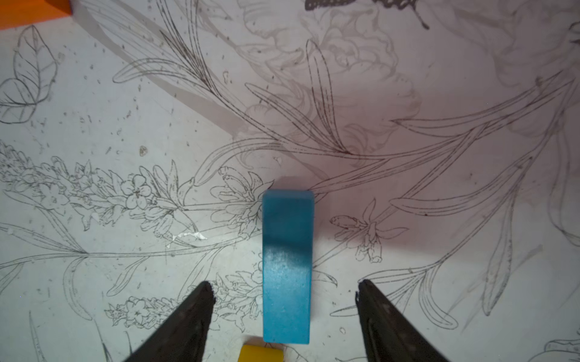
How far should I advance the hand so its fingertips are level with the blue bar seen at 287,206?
3.3 cm

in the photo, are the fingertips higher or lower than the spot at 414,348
higher

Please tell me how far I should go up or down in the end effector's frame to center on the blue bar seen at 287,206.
up by 2.4 cm

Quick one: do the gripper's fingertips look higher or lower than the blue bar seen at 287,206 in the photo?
lower

